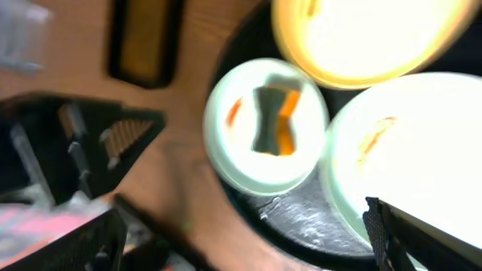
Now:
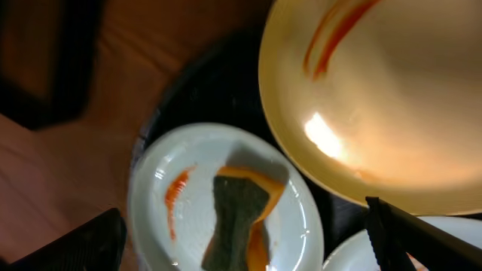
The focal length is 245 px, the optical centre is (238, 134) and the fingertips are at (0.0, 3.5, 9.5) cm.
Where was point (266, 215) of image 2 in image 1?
[290, 110]
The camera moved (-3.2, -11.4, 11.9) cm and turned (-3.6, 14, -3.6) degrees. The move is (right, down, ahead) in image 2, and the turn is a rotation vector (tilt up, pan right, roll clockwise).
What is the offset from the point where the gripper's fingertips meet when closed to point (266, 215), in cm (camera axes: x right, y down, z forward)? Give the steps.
In image 1: (290, 110)
Lens distortion: small
With the camera's turn undone = (290, 110) rotated by (3.6, -14, 3.6) degrees = (231, 96)
Disparity in y = 96 − 215 = -119 px
Pixels from centre = 96 − 134 = -38 px
Depth = (focal length × move down − pixels from centre × move ahead) / disparity = (245 × (-11.4) − (-38) × 11.9) / (-119) = (-2793 − (-452.2)) / (-119) = -2340.8 / (-119) = 19.7 cm
Right of the camera = (x − centre x) × depth / focal length = (266 − 238) × 19.7 / 245 = 2.3 cm
Down from the camera = (y − centre y) × depth / focal length = (215 − 134) × 19.7 / 245 = 6.5 cm
Offset = (right, down, depth) − fingertips = (2.3, 6.5, 19.7) − (0.0, 3.5, 9.5) = (2.3, 3.0, 10.2) cm
Between the fingers? no
